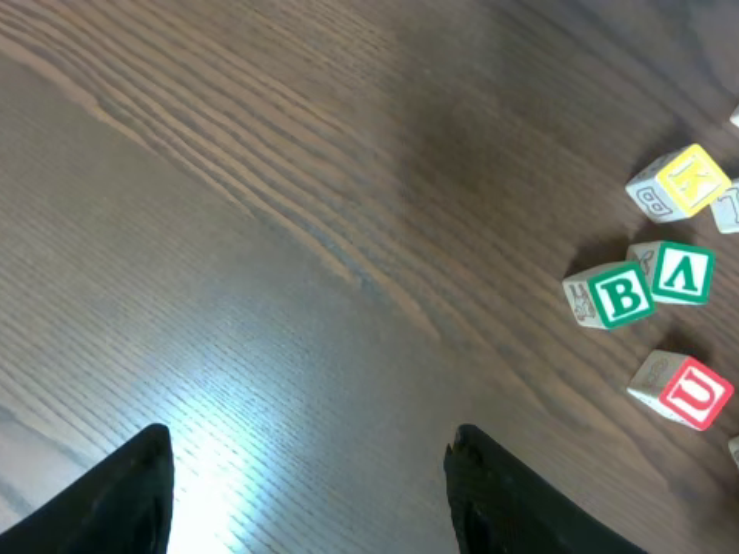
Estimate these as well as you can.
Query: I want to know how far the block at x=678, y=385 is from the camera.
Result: Approximately 10.6 inches
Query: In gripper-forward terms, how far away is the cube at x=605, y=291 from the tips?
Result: Approximately 6.7 inches
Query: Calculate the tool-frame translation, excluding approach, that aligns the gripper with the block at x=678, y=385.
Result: 7.9 inches to the right and 3.9 inches down
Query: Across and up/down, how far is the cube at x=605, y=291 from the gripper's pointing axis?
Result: 6.5 inches to the right and 2.1 inches down
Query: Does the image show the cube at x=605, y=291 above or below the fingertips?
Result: Above
